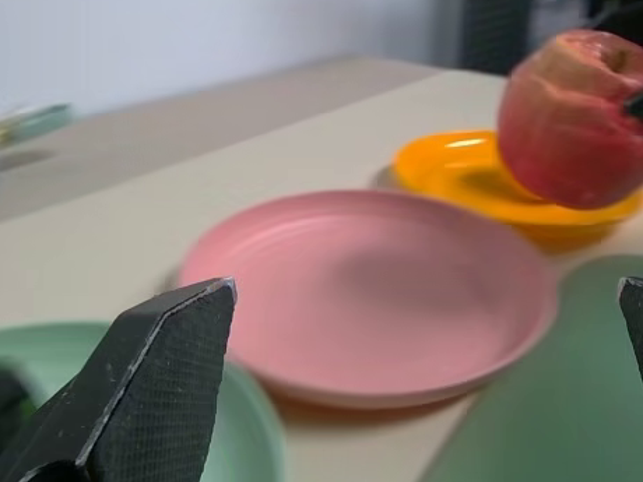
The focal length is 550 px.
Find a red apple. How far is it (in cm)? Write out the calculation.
Position in the image: (571, 145)
Opposite edges: (548, 200), (628, 40)
Size in the image = sqrt((628 - 548)^2 + (200 - 40)^2) = 179 px
True size: about 7.5 cm
Distance from the camera = focal length * true size / size in the image = 550 * 7.5 / 179 = 23.0 cm
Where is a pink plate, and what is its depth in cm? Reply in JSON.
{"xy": [385, 299], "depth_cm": 29.7}
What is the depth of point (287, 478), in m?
0.182
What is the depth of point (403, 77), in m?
0.803
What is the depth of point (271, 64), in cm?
80.5
